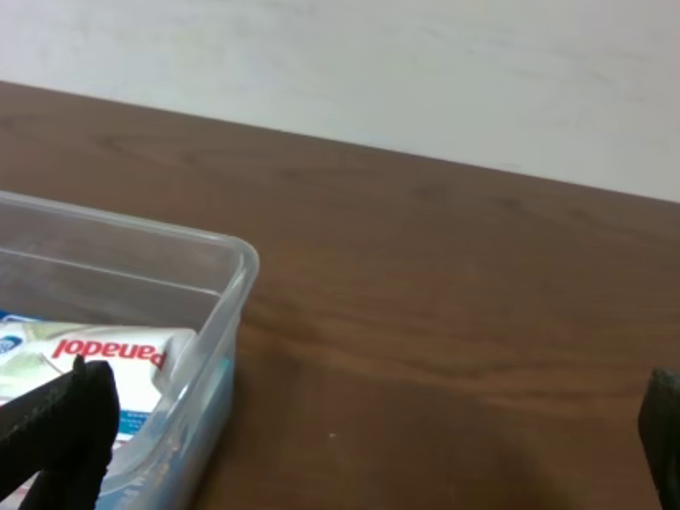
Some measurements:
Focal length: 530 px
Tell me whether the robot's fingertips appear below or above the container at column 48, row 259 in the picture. below
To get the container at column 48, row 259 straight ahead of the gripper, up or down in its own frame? down
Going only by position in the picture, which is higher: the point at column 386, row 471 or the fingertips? the fingertips
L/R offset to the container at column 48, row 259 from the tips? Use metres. 0.17 metres left
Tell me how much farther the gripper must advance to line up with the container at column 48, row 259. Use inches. 7 inches
